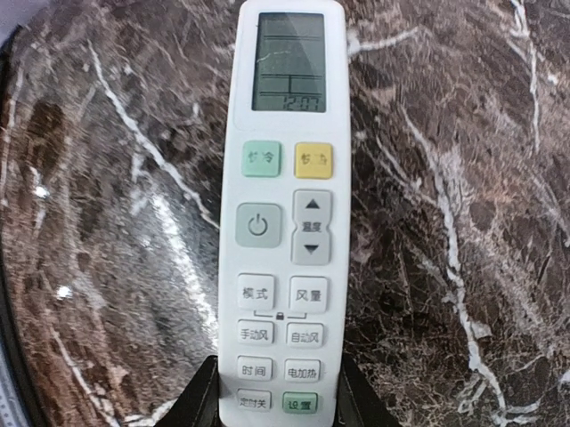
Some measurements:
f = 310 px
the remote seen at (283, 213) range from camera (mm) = 79
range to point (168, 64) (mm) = 205
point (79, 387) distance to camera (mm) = 177
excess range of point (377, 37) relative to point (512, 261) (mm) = 41
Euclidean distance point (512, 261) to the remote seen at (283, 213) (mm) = 131
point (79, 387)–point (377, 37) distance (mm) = 330
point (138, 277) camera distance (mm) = 177
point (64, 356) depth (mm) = 185
